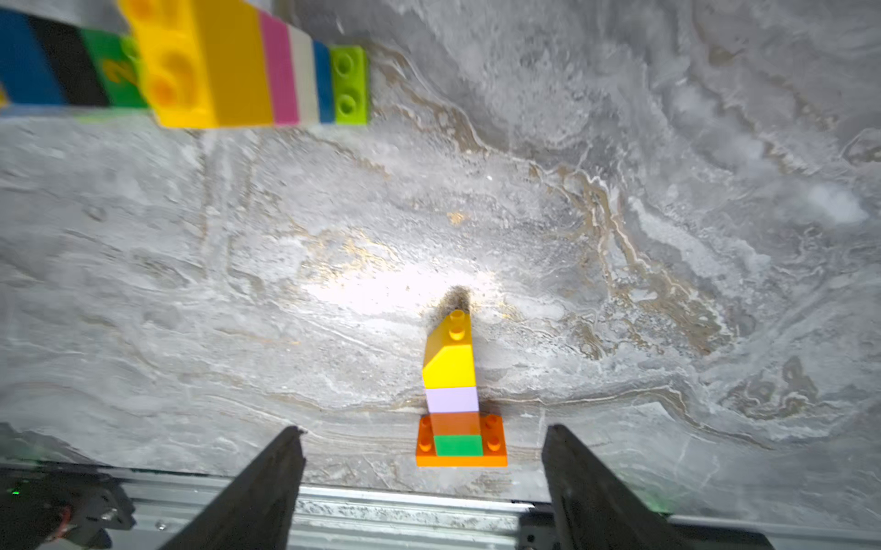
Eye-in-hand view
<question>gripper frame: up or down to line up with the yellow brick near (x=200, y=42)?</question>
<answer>Up</answer>
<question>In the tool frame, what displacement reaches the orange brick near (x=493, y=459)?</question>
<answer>4.5 centimetres right; 11.5 centimetres down; 7.2 centimetres forward</answer>
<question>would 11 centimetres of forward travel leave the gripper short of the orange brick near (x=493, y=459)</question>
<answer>No</answer>
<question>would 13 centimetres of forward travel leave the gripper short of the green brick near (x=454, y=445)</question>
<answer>No</answer>
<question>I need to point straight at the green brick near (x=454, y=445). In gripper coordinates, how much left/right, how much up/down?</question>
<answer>1.7 centimetres right; 10.5 centimetres down</answer>
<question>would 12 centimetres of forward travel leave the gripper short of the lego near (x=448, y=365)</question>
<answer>No</answer>
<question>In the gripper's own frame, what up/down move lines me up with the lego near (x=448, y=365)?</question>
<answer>4.2 centimetres down</answer>
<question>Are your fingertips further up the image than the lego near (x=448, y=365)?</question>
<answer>No</answer>
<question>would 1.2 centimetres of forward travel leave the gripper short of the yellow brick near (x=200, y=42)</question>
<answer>Yes</answer>
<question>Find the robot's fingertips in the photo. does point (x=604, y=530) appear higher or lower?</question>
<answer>Lower</answer>
